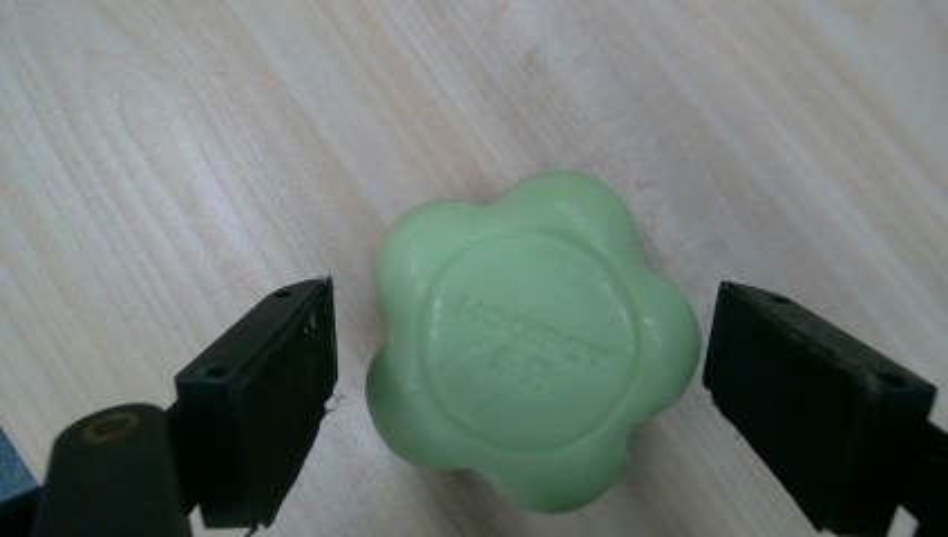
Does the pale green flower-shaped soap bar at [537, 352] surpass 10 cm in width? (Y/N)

N

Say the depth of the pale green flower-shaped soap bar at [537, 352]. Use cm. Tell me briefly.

Estimated at 8.5 cm.

